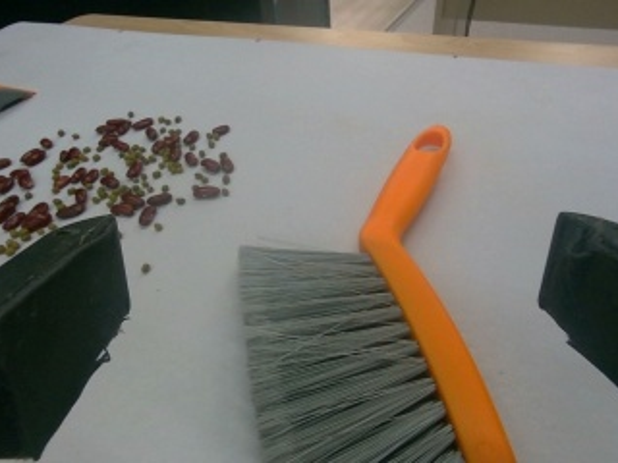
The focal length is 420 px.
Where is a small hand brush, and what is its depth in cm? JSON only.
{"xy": [369, 394], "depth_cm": 14.6}
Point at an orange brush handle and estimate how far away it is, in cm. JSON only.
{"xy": [410, 186], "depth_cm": 22.0}
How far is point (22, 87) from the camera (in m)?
0.41
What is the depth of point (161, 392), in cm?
16.6
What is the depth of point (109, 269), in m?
0.08
